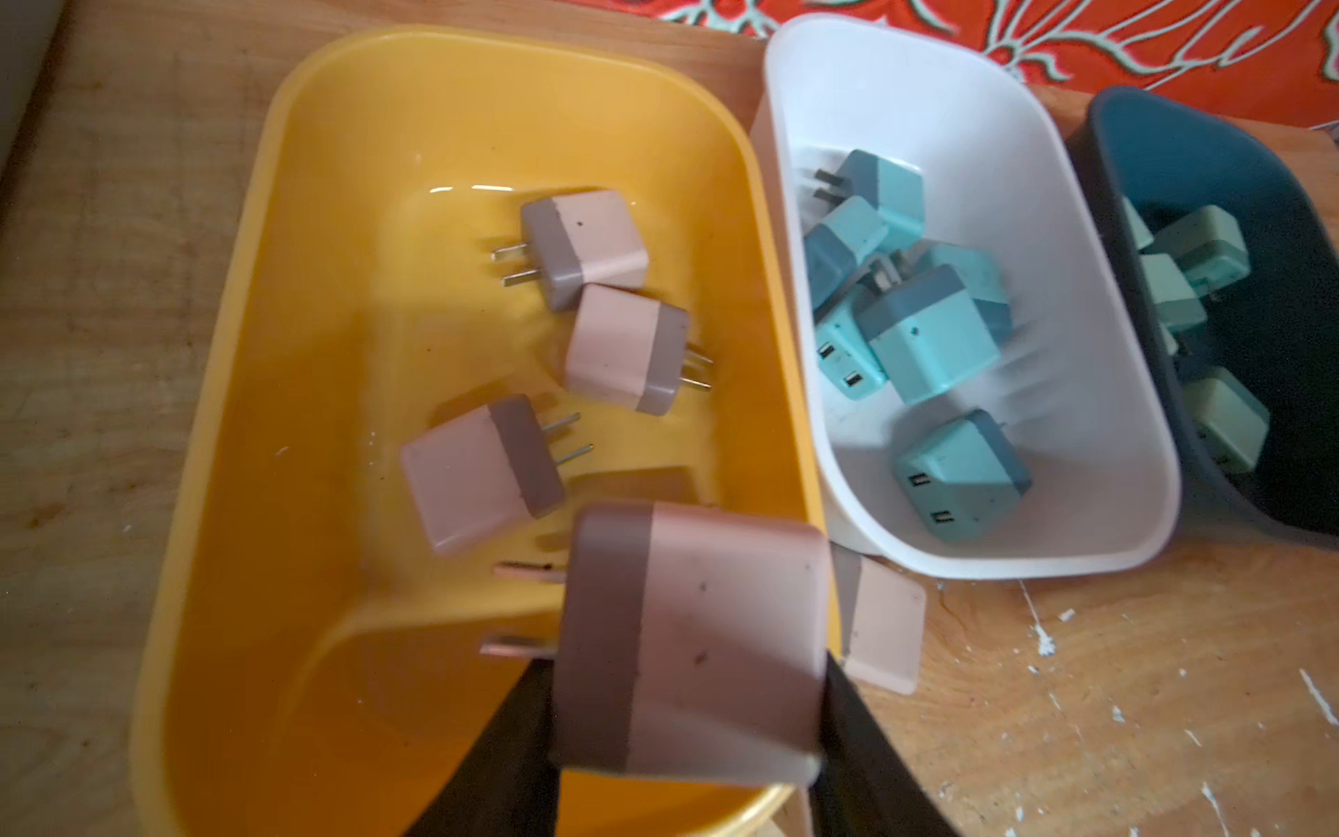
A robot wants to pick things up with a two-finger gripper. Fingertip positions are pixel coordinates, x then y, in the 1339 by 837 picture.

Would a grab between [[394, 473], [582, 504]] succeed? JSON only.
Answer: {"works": true}

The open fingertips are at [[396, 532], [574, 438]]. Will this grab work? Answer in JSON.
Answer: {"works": true}

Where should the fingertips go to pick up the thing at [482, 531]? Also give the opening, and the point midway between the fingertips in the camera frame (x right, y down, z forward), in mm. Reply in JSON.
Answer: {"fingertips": [[396, 527], [575, 446]], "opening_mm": 68, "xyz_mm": [-70, 28, 179]}

